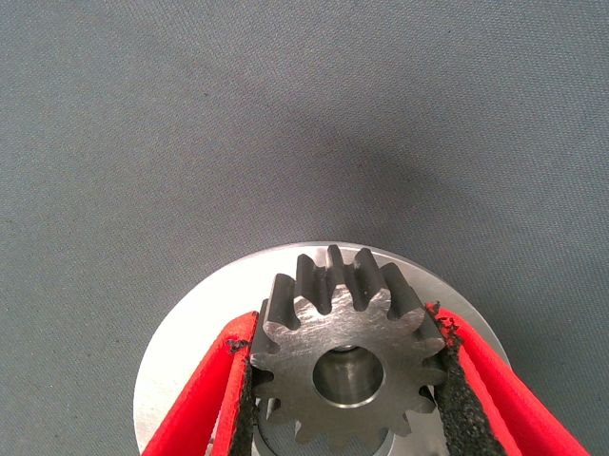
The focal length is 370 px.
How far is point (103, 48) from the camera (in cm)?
11.2
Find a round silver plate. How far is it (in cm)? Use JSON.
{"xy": [235, 290], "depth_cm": 12.2}
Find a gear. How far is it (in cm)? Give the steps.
Pixel: (347, 341)
Edges: (252, 347), (442, 347)
Span in pixels = 442 - 252 = 190 px
Physical span ≈ 3.9 cm
Distance from the camera = focal length × physical span / span in pixels = 370 × 3.9 / 190 = 7.6 cm
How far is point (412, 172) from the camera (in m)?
0.119
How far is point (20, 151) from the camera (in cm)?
11.9
